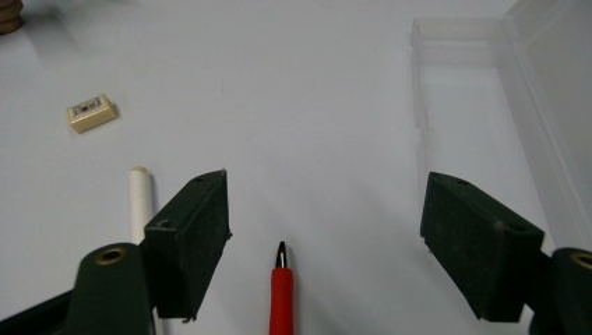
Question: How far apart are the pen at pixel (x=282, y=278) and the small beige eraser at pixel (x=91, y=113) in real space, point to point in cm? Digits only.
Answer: 20.9

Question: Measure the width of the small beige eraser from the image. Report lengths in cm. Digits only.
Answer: 2.2

